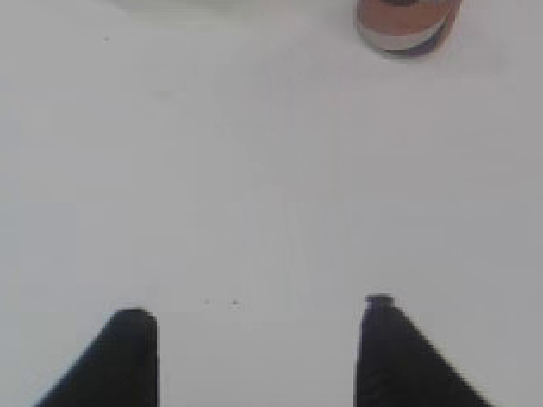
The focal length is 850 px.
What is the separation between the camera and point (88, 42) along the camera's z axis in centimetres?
46.9

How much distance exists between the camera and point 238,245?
15.95 inches

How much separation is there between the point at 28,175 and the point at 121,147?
4.8 cm

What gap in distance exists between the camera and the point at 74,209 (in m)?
0.405

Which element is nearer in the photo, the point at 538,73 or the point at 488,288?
the point at 488,288

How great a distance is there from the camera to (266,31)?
0.492 m

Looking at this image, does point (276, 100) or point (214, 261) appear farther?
point (276, 100)

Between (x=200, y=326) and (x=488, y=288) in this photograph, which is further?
(x=488, y=288)

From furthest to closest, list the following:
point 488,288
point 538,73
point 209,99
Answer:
point 538,73 → point 209,99 → point 488,288

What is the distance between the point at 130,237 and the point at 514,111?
9.02 inches

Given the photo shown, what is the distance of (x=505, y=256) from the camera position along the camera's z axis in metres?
0.423

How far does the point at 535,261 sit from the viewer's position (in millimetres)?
424

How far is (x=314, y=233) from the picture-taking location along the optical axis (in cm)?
41.6

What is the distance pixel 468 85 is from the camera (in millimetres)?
489

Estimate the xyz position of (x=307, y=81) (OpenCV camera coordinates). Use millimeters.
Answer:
(20, -68, 473)

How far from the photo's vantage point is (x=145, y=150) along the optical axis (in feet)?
1.412

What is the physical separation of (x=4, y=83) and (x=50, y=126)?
39 millimetres

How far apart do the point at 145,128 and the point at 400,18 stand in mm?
153

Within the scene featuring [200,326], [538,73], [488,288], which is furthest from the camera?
[538,73]

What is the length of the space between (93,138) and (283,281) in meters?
0.123

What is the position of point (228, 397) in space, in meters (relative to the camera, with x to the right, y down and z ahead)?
(-0.018, 0.081, 0.362)

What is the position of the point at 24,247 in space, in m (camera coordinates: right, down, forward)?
(-0.114, 0.020, 0.390)
